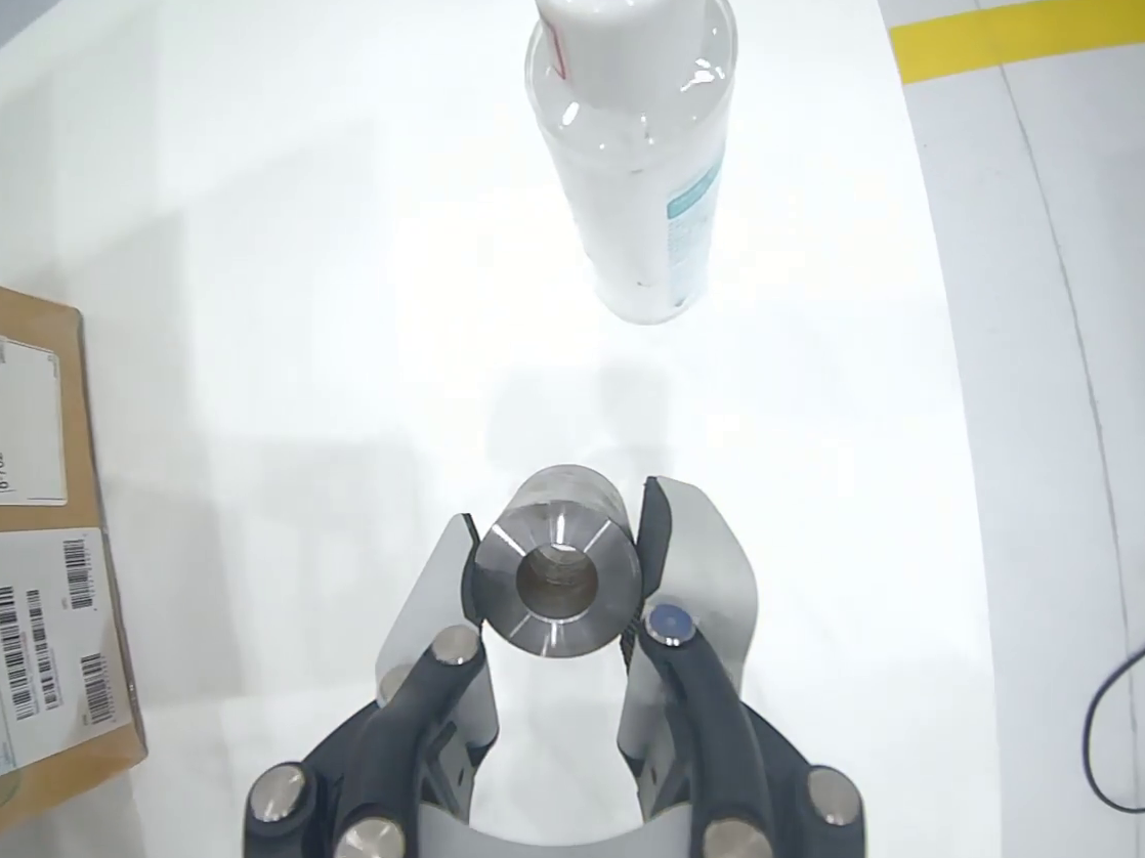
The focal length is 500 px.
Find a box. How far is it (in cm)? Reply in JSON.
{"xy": [39, 720], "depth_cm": 18.7}
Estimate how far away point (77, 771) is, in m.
0.20
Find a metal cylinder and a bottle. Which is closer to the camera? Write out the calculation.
Metal cylinder: pixel (557, 576), depth: about 10.7 cm
Bottle: pixel (630, 58), depth: about 7.3 cm
Comparison: 7.3 < 10.7
Closer: bottle
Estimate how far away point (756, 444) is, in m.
0.17
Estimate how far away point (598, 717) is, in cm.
18.5
